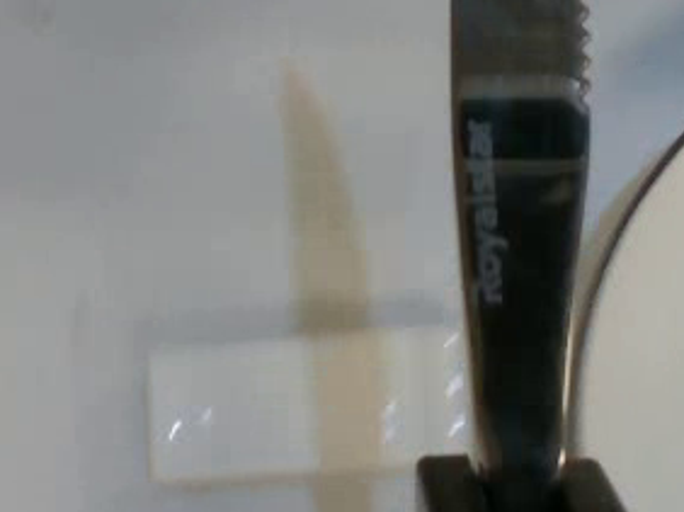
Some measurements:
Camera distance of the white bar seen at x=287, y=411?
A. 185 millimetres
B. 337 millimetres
B. 337 millimetres

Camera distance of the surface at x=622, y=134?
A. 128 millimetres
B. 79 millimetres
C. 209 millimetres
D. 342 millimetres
D. 342 millimetres

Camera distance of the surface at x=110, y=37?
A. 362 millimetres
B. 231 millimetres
A. 362 millimetres

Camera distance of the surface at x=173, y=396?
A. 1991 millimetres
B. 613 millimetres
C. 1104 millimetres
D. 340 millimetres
D. 340 millimetres

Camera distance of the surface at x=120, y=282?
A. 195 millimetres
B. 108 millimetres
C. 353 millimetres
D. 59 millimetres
C. 353 millimetres

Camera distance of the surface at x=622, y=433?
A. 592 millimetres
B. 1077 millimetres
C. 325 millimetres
C. 325 millimetres

